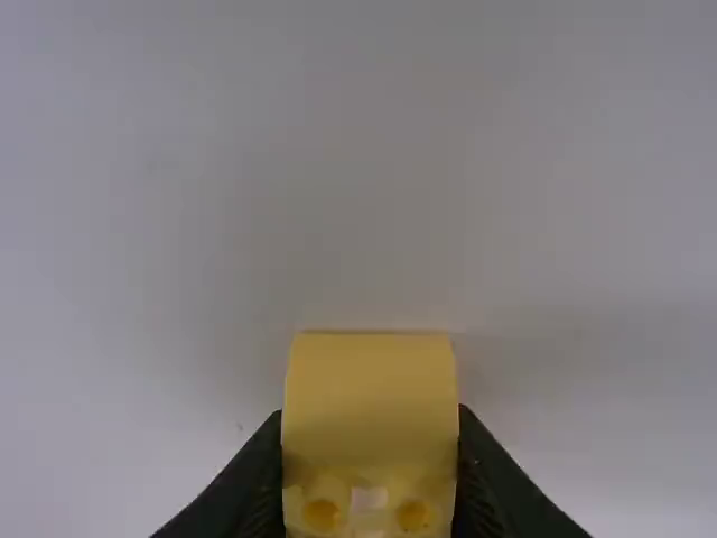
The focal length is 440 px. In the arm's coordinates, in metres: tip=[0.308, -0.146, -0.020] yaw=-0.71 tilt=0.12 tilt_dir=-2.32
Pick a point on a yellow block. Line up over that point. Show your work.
Yellow block: pixel (370, 388)
Where the gripper would land: (370, 432)
Offset right in the image: about -0.001 m
Offset up in the image: about 0.019 m
Image right, in the arm's axes = (cos(yaw), sin(yaw)) = (cos(-0.71), sin(-0.71)) = (0.758, -0.652)
Image up, in the arm's axes = (-sin(yaw), cos(yaw)) = (0.652, 0.758)
Move = offset right * image right + offset up * image up = -0.001 * (0.758, -0.652) + 0.019 * (0.652, 0.758) = (0.012, 0.015) m
Target = tip + move = (0.308, -0.146) + (0.012, 0.015) = (0.320, -0.131) m
Length of the move = sqrt(0.012^2 + 0.015^2) = 0.019 m
Lined up before moving (within 0.02 m)? 0.019 < 0.02, so yes
